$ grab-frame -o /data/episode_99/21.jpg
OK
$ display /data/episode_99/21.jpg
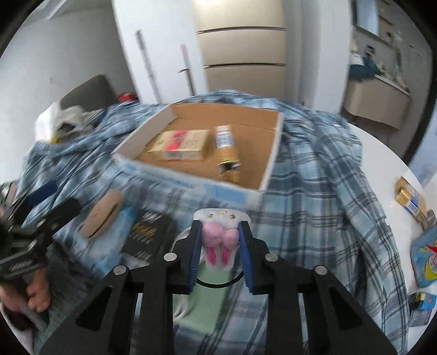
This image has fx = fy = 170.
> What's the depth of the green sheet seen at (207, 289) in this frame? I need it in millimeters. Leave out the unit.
134
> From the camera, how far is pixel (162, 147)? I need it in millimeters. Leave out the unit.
258
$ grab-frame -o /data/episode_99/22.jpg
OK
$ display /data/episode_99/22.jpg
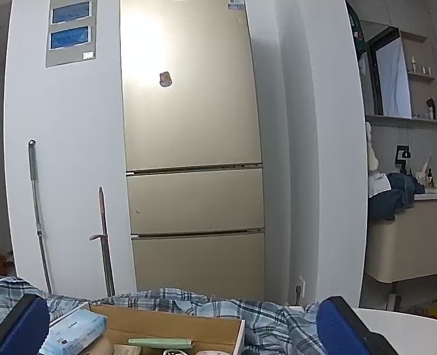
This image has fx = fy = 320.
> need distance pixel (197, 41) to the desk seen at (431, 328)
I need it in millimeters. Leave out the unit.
1188
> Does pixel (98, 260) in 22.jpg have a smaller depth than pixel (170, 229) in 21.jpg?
Nope.
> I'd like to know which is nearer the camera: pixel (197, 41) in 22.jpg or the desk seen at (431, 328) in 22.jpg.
desk seen at (431, 328) in 22.jpg
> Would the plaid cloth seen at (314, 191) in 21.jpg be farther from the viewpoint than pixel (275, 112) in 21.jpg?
Nope.
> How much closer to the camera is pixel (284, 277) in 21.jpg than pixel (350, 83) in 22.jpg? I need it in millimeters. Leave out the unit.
1229
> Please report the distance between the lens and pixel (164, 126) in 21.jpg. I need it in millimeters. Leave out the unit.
338
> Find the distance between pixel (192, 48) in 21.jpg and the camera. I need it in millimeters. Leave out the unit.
1142
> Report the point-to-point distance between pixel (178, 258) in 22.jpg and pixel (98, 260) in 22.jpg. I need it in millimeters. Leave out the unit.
737
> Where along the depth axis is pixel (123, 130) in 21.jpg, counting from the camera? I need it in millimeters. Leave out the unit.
346
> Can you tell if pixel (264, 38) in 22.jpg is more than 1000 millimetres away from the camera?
Yep.
